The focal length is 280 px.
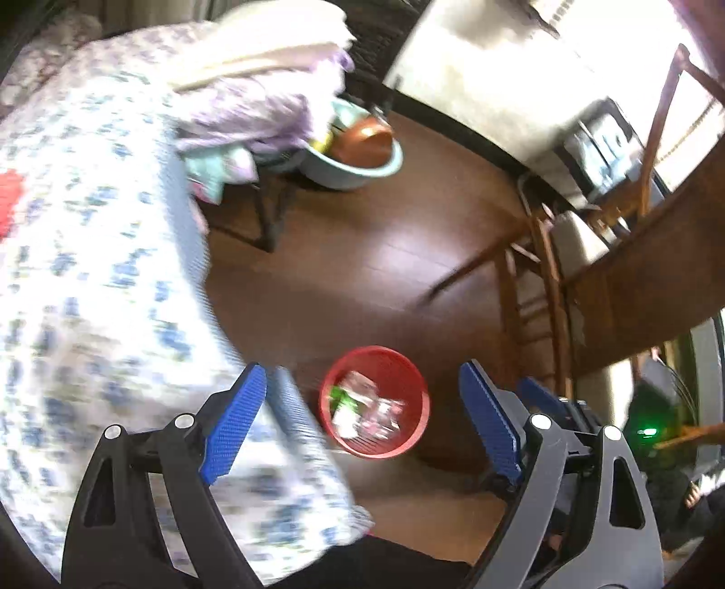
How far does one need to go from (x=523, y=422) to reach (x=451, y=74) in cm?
147.0

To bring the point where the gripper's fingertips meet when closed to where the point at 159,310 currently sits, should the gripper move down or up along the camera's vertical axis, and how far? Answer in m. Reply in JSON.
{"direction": "up", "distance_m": 0.025}

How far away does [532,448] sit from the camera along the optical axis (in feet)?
0.20

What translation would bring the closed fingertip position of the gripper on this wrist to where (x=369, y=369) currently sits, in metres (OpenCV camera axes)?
(0.013, 0.136, 0.453)

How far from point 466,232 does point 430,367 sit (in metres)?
0.59

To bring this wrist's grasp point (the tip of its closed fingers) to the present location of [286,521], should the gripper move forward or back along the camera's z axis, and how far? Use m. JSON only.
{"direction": "back", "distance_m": 0.032}

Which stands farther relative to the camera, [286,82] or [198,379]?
[286,82]

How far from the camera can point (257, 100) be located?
30.4cm

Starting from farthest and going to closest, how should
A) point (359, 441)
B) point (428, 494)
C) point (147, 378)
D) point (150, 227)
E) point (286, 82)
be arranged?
point (428, 494) → point (359, 441) → point (286, 82) → point (150, 227) → point (147, 378)

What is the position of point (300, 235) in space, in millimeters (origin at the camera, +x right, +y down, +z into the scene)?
(-174, -152, 752)

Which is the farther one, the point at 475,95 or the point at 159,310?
the point at 475,95

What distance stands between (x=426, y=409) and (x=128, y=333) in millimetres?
505

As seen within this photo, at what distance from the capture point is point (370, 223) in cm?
86.7

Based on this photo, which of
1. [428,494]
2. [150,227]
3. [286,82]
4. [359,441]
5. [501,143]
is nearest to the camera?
[150,227]

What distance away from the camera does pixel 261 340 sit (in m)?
0.61

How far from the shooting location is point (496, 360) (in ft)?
2.83

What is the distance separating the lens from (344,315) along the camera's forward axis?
0.71 m

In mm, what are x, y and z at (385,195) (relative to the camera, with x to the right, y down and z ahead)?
(81, -338, 948)

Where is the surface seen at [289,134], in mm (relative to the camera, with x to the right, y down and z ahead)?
(-120, -253, 392)

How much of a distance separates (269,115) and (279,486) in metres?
0.42

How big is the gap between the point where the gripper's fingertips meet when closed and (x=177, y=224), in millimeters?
332

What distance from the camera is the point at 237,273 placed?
2.110 ft

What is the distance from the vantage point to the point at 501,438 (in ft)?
0.23

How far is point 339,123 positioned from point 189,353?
81.7 centimetres

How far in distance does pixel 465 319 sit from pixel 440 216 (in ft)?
1.34

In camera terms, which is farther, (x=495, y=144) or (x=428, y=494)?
(x=495, y=144)

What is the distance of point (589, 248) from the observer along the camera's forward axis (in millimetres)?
413
